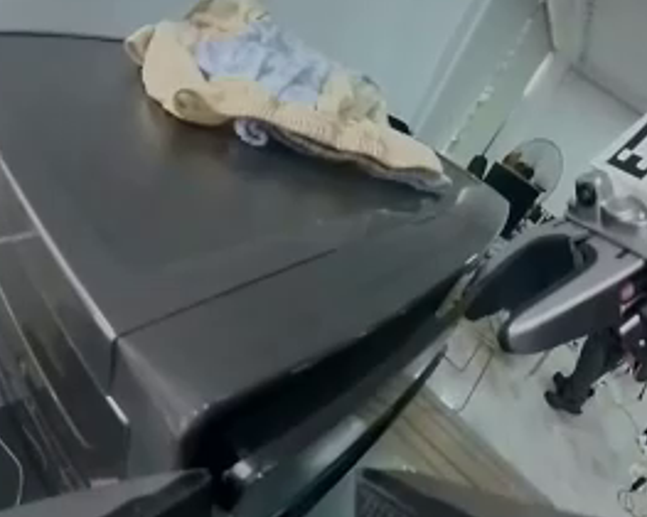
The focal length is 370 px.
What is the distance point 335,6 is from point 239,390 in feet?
4.027

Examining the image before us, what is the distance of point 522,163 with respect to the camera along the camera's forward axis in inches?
139.42

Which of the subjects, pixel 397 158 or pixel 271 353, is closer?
pixel 271 353

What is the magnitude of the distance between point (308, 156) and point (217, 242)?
155 millimetres

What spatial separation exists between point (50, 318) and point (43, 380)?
3.40 inches

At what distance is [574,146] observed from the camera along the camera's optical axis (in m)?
4.638

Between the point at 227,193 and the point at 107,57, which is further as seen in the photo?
the point at 107,57

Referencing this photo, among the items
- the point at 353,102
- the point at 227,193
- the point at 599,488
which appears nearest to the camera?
the point at 227,193

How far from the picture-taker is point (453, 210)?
0.351 meters

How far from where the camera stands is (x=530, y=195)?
254.2cm

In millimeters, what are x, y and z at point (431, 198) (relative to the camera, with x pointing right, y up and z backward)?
(103, 58, -349)

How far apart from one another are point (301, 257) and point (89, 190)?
0.096m

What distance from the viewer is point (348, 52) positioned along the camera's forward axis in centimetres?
121.9

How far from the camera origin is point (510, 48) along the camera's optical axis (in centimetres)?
307.8

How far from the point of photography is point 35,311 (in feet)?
0.452

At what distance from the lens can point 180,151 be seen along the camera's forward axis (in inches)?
7.98

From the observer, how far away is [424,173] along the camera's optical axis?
0.333 metres

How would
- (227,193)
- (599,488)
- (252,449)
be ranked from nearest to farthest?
(252,449) → (227,193) → (599,488)

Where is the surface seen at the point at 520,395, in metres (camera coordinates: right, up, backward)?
(1.375, -0.912, -2.329)

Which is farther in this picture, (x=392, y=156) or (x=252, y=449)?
(x=392, y=156)

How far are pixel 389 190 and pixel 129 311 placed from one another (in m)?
0.248

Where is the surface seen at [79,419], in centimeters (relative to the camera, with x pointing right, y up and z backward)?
(-11.2, -7.4, -14.0)

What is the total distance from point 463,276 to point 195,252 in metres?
0.192
